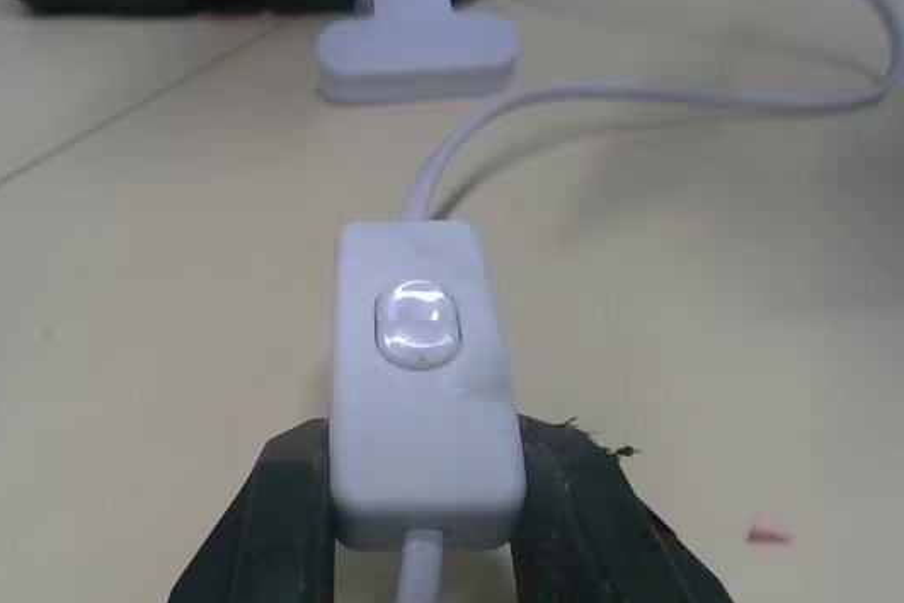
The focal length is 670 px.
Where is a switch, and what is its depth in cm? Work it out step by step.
Location: (423, 367)
Edge pixels: (333, 386), (512, 383)
Apparent span = √((512 - 333)² + (386 - 383)²) = 179 px
Actual span ≈ 2.3 cm
Distance = focal length · actual span / apparent span = 670 · 2.3 / 179 = 8.6 cm
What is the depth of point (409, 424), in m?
0.081
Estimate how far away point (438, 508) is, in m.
0.077
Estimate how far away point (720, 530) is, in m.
0.113
